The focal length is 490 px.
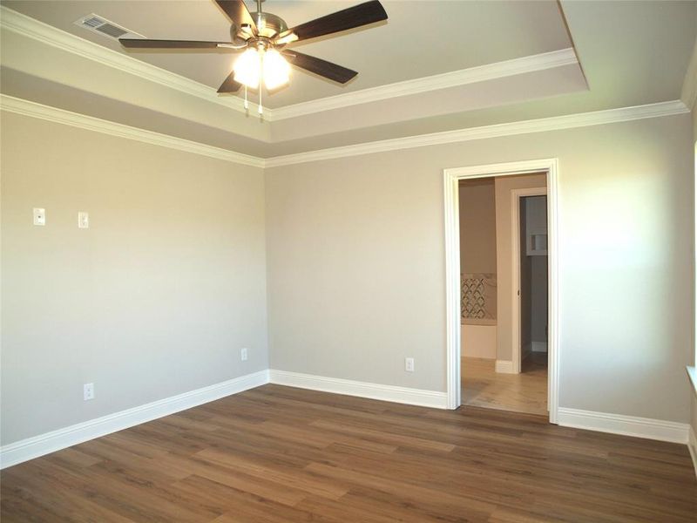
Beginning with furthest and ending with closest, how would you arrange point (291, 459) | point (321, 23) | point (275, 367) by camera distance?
1. point (275, 367)
2. point (291, 459)
3. point (321, 23)

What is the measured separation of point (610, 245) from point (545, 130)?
3.47ft

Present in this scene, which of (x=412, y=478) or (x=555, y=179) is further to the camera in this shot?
(x=555, y=179)

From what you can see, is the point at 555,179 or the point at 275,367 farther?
the point at 275,367

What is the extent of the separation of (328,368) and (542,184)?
11.0 ft

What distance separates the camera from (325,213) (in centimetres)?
516

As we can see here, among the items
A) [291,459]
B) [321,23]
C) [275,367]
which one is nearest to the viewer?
[321,23]

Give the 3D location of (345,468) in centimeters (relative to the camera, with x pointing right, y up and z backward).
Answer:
(-2, -139, -329)

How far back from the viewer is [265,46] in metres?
2.36

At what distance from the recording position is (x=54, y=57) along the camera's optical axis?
121 inches

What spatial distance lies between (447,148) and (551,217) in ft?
3.62

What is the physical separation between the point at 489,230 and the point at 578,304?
3528mm

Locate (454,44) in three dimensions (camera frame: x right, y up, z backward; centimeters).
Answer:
(70, 144, -325)

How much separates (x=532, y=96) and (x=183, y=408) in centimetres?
397

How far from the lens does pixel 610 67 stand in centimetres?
289

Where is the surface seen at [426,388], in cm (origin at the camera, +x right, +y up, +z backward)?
(73, -119, -462)

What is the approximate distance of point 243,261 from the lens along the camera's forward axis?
5301mm

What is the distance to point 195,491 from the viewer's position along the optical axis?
3.02 m

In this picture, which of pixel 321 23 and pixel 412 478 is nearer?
pixel 321 23

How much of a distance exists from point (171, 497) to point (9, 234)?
6.85ft

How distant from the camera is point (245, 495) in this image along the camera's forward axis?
9.67 ft

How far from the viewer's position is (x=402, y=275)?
15.5ft

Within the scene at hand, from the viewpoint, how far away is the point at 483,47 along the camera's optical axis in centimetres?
330
